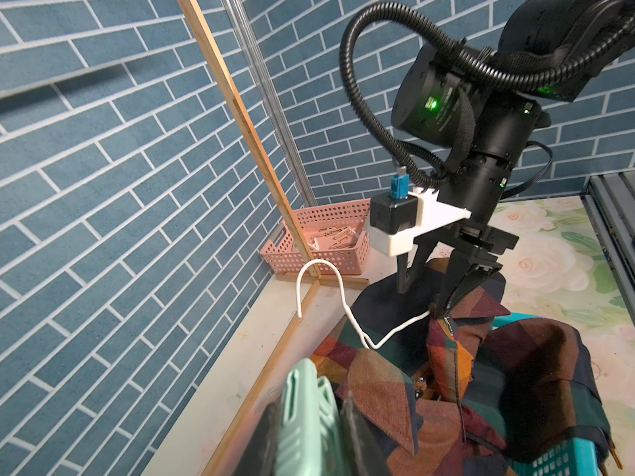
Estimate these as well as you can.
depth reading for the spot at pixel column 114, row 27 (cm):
47
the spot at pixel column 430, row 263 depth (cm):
34
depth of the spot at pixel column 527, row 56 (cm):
22
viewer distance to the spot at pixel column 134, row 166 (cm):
49
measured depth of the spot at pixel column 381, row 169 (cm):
80
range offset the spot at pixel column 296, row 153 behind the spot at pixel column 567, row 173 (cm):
25
